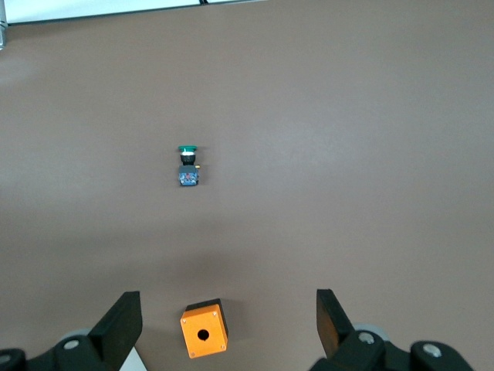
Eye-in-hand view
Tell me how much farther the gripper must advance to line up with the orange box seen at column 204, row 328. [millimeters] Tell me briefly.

363 mm forward.

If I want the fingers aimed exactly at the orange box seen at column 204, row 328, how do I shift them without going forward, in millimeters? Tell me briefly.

67 mm left and 248 mm down, then it's aligned.

